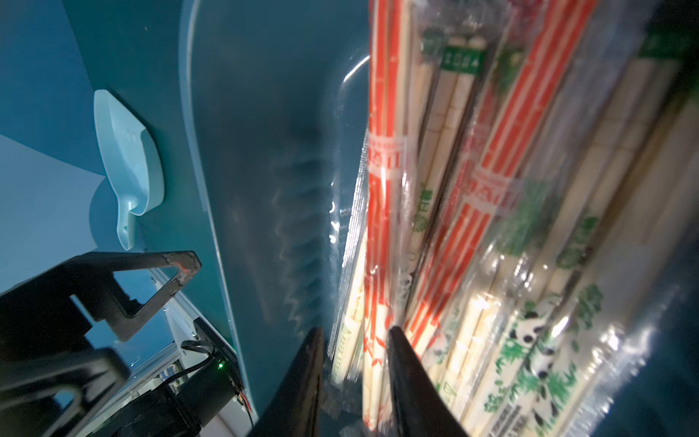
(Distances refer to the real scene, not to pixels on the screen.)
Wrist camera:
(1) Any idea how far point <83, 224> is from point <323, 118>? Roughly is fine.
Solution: Approximately 54 cm.
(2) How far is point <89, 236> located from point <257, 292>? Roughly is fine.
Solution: 52 cm
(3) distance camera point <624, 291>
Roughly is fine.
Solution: Estimated at 7 cm.
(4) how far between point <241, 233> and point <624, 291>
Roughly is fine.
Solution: Roughly 13 cm in a straight line.
